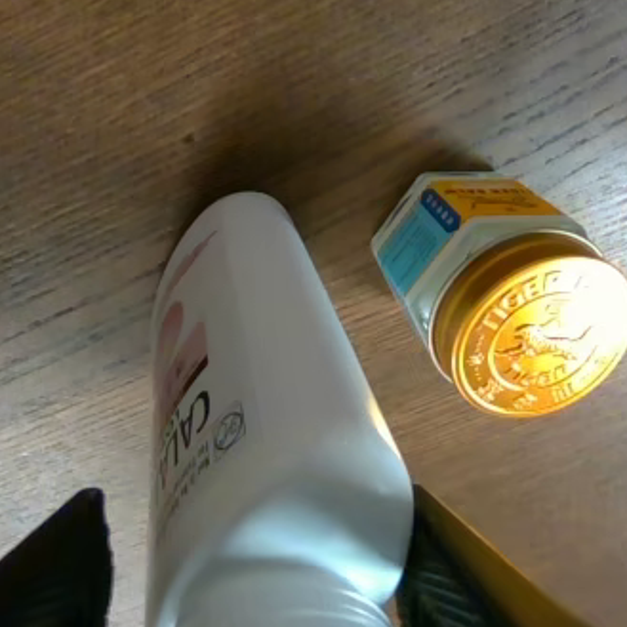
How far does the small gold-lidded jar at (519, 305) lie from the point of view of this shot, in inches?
4.6in.
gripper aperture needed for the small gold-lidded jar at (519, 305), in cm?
3.8cm wide.
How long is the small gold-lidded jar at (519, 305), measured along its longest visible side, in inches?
around 2.4in
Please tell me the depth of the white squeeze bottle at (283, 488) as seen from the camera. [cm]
I'd estimate 7.7cm.
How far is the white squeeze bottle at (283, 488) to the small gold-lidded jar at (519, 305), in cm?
They're about 6.5cm apart.
